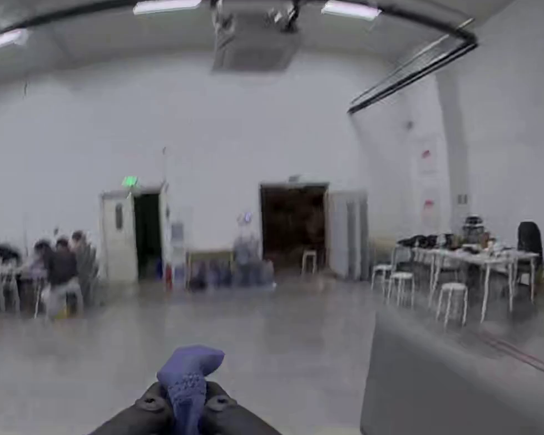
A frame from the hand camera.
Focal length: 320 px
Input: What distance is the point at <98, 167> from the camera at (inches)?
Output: 243.8 in.
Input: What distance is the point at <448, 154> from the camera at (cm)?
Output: 670.1 cm.
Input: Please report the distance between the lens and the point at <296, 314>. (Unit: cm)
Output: 447.3 cm.
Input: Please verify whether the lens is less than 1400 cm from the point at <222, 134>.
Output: Yes.
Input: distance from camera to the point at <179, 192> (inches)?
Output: 260.4 in.
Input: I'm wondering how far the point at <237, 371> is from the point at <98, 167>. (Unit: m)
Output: 5.598 m.
